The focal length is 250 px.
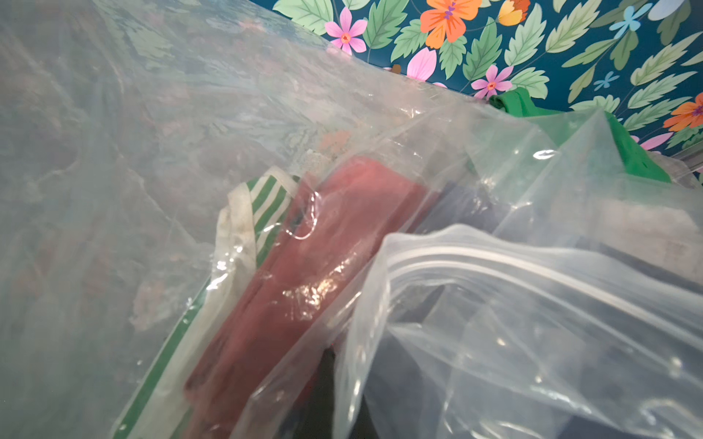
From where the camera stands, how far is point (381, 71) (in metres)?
0.358

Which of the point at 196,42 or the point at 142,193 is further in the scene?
the point at 196,42

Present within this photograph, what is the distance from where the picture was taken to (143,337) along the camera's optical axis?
5.85 inches

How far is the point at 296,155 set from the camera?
0.239m

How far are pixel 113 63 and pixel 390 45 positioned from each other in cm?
32.4

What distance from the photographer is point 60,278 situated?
5.95 inches

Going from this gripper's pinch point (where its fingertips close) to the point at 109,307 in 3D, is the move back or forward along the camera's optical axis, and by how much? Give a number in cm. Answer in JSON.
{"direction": "forward", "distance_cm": 5.6}

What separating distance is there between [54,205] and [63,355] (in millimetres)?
95

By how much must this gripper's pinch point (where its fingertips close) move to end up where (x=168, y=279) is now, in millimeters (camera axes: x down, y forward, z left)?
(-12, 70, 118)

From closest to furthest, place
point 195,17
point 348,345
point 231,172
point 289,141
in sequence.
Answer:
point 348,345
point 231,172
point 289,141
point 195,17

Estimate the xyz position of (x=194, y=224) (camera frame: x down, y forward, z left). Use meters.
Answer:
(0.004, 0.185, 0.113)

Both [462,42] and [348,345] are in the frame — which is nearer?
[348,345]

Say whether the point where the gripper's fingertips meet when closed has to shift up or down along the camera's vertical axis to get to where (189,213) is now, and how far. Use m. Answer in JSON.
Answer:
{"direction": "up", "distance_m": 0.054}

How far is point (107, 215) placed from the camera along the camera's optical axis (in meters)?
0.173

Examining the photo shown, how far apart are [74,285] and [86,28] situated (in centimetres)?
25.2

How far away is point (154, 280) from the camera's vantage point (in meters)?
0.163

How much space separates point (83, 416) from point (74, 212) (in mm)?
120

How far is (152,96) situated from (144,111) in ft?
0.062

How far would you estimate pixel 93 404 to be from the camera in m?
0.131

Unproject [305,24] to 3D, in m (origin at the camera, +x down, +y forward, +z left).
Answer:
(-0.248, 0.334, 0.052)

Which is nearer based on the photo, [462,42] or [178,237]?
[178,237]

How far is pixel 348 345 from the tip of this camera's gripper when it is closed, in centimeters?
0.4

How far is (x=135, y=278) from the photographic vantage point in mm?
161

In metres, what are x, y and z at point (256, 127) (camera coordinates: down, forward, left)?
(-0.085, 0.242, 0.086)

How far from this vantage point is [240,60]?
28.3 cm

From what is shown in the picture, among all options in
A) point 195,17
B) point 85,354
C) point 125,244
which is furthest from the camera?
point 195,17

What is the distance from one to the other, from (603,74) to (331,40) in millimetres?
414
